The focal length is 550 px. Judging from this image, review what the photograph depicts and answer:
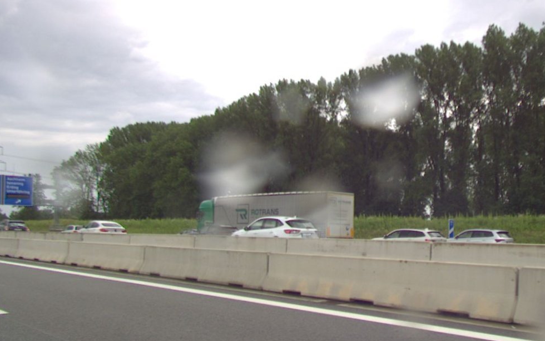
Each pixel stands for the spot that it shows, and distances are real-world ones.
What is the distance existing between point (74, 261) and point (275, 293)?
11525 mm

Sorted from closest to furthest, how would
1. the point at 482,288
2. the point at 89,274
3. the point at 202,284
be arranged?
the point at 482,288 → the point at 202,284 → the point at 89,274

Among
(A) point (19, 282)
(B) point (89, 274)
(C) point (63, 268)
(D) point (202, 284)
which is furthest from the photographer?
(C) point (63, 268)

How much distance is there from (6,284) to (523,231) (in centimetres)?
4317

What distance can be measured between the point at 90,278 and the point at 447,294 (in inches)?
426

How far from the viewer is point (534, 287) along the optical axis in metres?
7.35

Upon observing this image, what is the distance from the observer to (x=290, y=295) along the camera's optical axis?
452 inches

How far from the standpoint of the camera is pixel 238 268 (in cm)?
1312

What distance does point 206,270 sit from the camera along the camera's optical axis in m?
14.2

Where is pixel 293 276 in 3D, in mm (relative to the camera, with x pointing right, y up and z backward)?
(448, -2144, -11530)

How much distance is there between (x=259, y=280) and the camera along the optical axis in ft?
40.4

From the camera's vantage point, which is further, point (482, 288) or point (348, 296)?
point (348, 296)

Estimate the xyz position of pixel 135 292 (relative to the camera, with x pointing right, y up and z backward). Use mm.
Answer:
(-2936, -2598, -12600)

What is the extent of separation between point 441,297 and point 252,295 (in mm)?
4256

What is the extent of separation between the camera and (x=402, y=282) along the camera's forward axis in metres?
9.25

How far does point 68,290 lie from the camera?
13265mm

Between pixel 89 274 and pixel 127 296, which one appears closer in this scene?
pixel 127 296

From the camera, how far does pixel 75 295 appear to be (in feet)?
40.1

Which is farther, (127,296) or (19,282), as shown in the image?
(19,282)

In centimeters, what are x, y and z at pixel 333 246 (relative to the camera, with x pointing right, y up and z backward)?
(190, -227, -1700)

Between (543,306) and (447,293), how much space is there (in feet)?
5.30

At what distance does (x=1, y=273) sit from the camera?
1816cm

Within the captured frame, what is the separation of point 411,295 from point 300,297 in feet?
8.95
